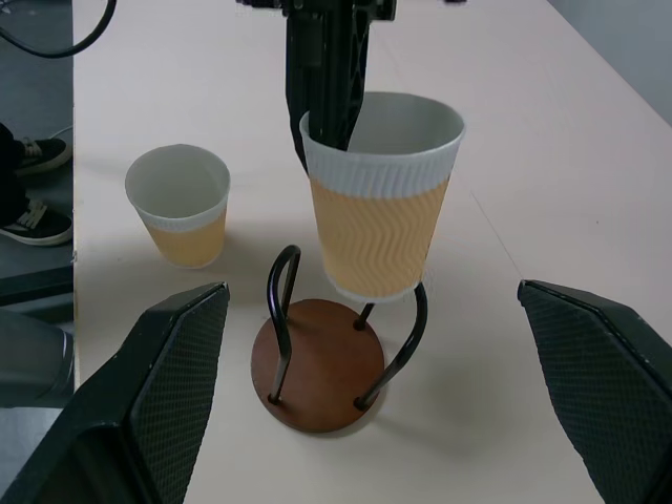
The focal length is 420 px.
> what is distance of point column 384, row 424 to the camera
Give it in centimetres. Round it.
around 32 centimetres
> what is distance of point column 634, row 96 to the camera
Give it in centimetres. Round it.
around 66 centimetres
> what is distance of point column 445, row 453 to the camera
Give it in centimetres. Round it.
around 31 centimetres
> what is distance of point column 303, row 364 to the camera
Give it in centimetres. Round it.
around 32 centimetres
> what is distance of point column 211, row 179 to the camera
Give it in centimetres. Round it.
around 33 centimetres
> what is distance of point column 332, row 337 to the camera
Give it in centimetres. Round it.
around 34 centimetres
